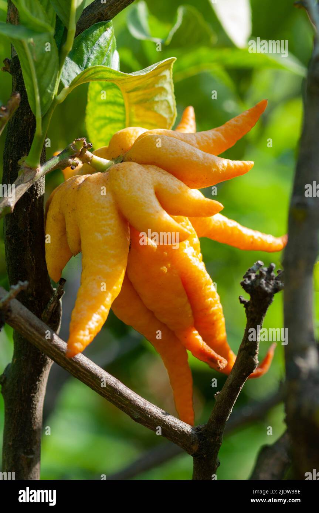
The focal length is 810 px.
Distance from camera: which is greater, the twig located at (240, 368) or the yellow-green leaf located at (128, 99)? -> the yellow-green leaf
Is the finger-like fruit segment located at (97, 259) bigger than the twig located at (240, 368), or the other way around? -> the twig
